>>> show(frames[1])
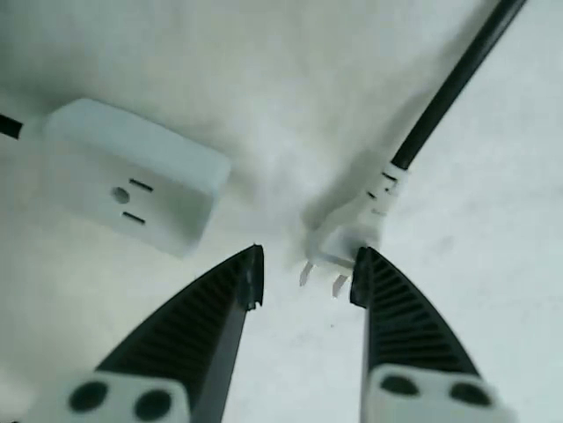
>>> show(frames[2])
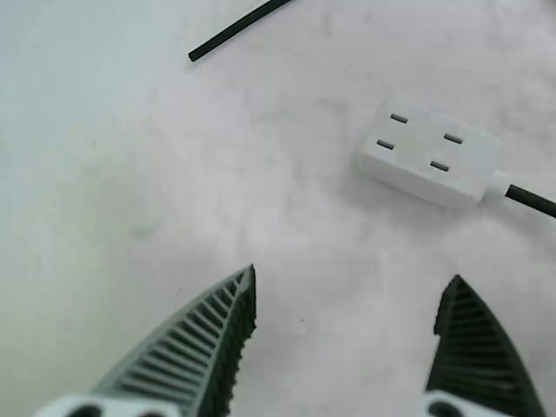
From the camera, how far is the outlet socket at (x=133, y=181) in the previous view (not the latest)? 0.10 m
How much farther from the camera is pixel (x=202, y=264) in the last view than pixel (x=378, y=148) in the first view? 0.06 m
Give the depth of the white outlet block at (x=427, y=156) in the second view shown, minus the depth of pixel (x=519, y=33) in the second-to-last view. 0.06 m
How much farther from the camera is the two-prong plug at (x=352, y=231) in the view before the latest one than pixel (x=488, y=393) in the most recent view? 0.04 m
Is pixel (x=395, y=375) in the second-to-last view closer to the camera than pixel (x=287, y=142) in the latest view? Yes
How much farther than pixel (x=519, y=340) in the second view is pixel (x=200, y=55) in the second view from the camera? 0.07 m
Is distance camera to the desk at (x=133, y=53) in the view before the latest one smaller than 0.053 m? No
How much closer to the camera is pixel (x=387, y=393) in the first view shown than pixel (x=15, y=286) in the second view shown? 0.13 m
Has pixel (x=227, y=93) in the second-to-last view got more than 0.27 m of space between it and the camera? No
